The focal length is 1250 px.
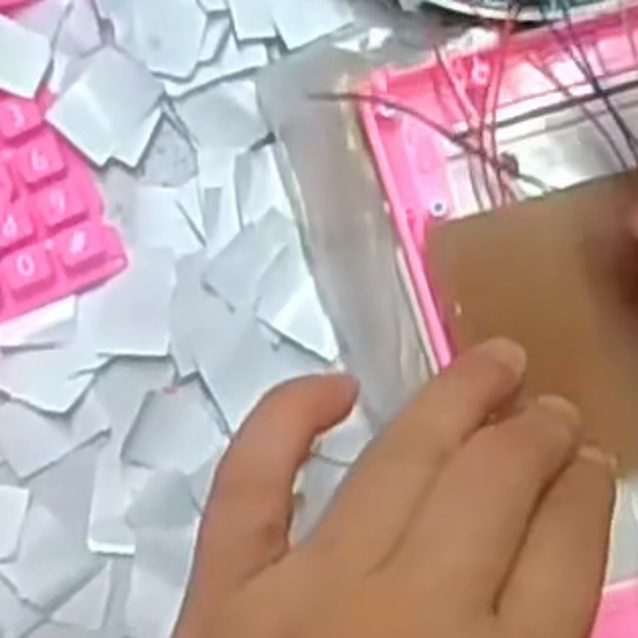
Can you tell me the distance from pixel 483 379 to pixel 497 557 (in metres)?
0.052

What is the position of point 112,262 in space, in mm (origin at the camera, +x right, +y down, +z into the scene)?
(-57, -16, 351)

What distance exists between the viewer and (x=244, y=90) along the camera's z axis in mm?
350

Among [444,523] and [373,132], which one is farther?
[373,132]

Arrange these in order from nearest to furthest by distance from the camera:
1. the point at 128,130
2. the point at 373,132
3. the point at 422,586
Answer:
1. the point at 422,586
2. the point at 373,132
3. the point at 128,130

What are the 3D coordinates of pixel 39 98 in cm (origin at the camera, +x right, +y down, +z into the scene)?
(-7.7, -6.2, 35.1)

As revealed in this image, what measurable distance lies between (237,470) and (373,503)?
28mm

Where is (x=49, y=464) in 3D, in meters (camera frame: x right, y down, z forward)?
(-0.073, 0.039, 0.354)

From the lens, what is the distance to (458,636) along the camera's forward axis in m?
0.241

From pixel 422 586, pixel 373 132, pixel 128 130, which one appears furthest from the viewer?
pixel 128 130

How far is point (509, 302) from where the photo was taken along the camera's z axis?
310mm

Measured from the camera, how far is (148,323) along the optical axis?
13.79 inches

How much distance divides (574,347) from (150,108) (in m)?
0.137

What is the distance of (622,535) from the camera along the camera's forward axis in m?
0.316

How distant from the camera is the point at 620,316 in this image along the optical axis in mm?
304

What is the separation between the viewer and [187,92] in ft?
1.146

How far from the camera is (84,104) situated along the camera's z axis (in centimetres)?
34.4

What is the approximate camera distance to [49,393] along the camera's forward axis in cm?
35.4

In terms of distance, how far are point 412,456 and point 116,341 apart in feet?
0.387

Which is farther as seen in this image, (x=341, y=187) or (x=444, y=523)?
(x=341, y=187)

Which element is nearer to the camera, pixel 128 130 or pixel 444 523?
pixel 444 523

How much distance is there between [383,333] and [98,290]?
8.4 centimetres

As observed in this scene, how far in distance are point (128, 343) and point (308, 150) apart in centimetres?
7.4
